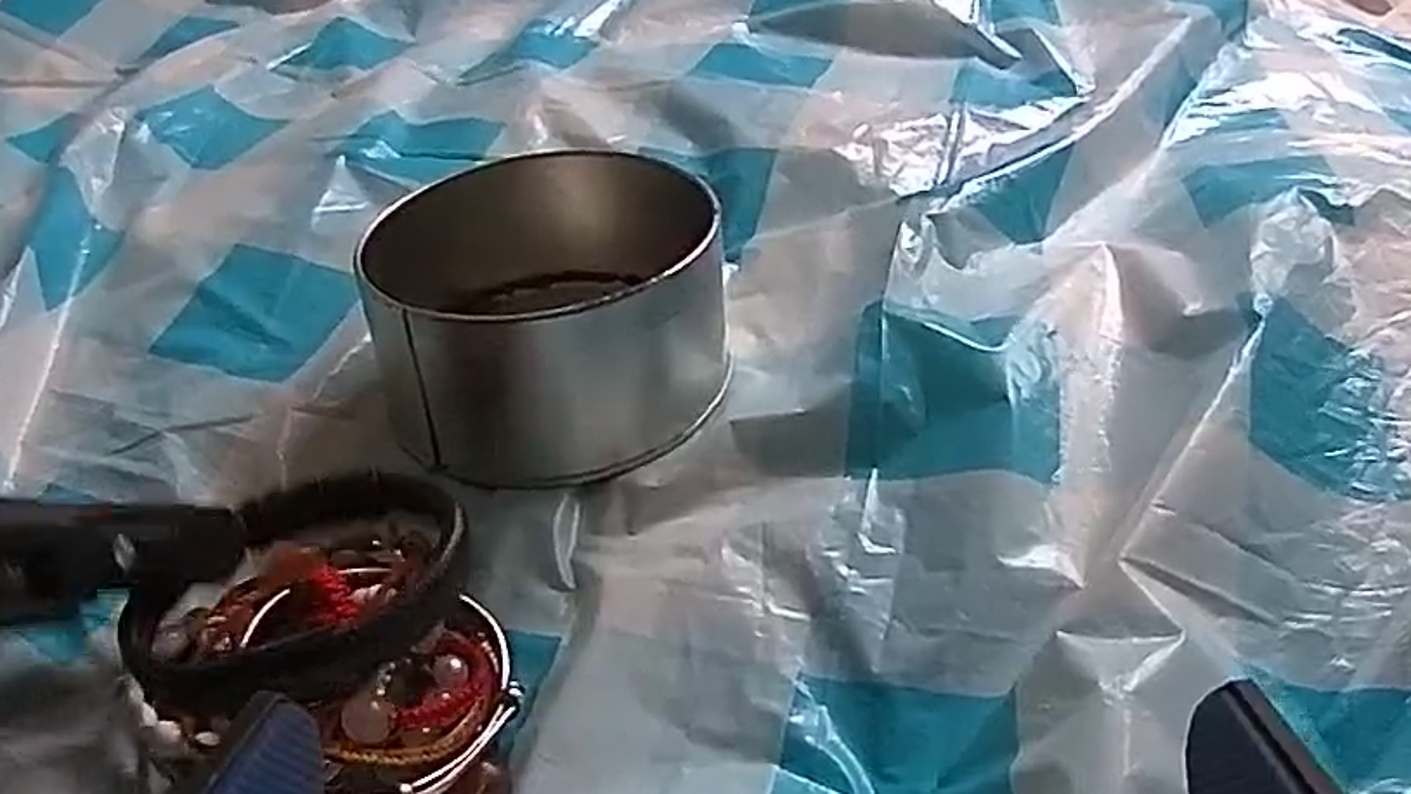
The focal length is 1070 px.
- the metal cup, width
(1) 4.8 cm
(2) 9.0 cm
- (2)
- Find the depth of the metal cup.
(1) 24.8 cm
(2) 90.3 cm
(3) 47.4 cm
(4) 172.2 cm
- (1)
